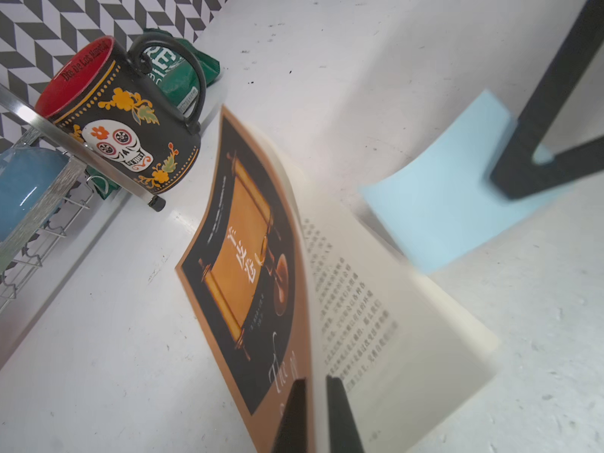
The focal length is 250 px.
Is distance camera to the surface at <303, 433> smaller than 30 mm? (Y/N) N.
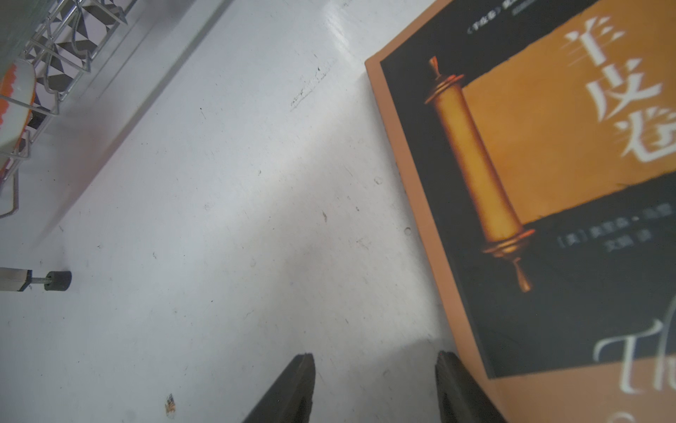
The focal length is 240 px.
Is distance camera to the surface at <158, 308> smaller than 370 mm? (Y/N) Y.
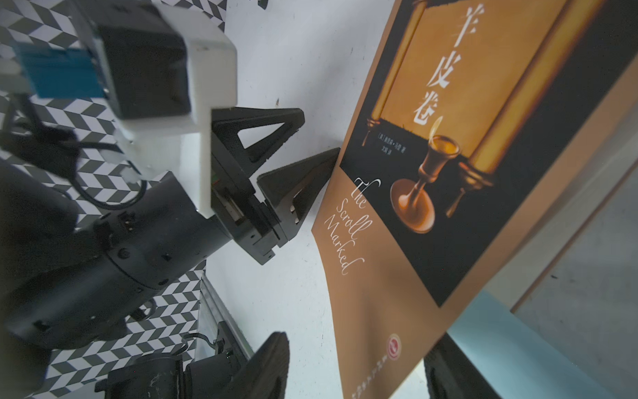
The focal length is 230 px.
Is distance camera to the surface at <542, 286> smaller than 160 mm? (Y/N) Y.
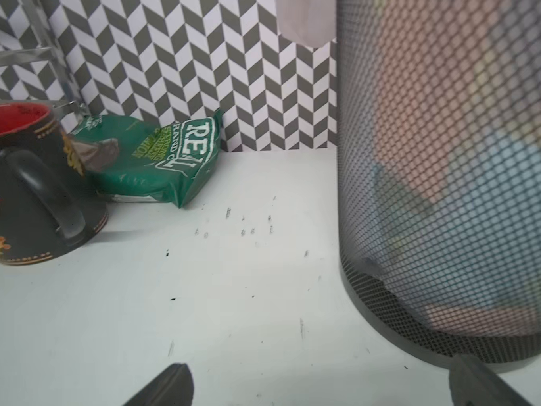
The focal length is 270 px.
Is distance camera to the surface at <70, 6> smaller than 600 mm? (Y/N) Y.
